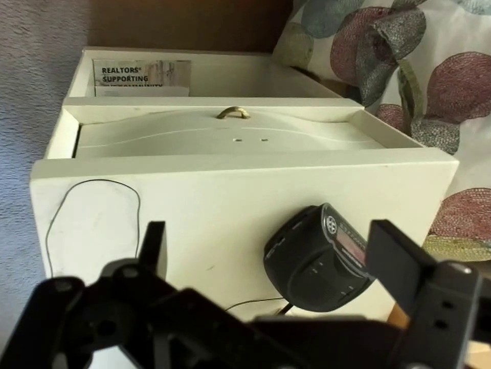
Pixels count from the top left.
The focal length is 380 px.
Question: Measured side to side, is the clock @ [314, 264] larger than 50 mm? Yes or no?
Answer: yes

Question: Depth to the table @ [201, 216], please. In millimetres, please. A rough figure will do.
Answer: 390 mm

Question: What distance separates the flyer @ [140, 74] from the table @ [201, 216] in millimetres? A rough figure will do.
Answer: 622 mm

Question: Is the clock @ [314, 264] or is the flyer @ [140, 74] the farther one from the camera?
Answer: the flyer

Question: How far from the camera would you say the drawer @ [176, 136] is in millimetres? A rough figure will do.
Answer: 497 mm

